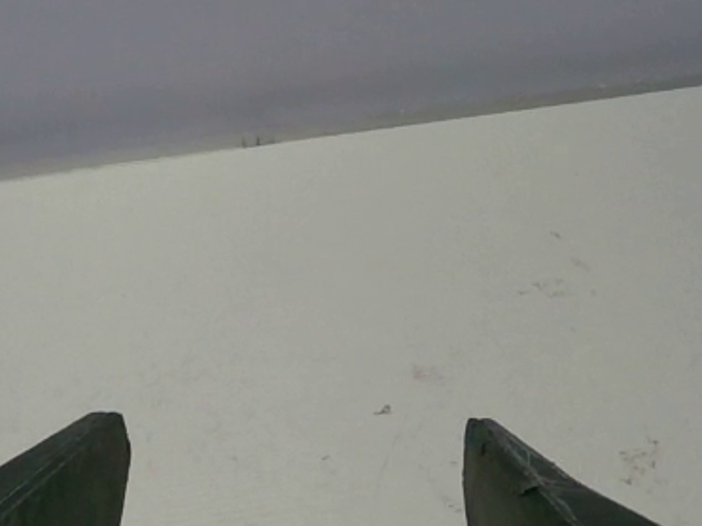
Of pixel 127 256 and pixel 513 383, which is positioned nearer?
pixel 513 383

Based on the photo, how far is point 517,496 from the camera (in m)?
0.105

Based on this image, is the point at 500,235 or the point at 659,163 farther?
the point at 659,163

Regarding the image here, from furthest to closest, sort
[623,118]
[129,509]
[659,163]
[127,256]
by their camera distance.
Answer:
[623,118], [659,163], [127,256], [129,509]

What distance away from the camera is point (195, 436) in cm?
48.1

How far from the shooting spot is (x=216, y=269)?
1.919ft

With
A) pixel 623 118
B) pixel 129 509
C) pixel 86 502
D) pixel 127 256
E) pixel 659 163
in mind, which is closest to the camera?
pixel 86 502

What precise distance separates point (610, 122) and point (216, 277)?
0.372 meters

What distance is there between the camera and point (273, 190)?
0.650 meters

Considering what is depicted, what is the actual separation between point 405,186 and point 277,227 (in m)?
0.110

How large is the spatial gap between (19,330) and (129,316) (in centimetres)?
7.3

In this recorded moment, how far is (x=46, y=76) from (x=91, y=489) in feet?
1.952

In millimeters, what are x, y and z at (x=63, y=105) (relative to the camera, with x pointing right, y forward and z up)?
(-235, 674, 128)

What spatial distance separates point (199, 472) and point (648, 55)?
57.6 centimetres

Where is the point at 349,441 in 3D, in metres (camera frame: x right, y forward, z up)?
(-0.001, 0.481, -0.106)

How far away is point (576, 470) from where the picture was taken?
46.9 centimetres

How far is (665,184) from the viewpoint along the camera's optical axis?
66.1 cm

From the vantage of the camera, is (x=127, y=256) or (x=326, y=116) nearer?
(x=127, y=256)

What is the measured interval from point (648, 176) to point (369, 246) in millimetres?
238

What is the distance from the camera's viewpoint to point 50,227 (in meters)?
0.614

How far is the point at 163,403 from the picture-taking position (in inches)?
19.61

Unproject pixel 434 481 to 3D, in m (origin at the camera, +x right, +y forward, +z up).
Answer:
(0.048, 0.461, -0.125)

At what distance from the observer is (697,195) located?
651 millimetres
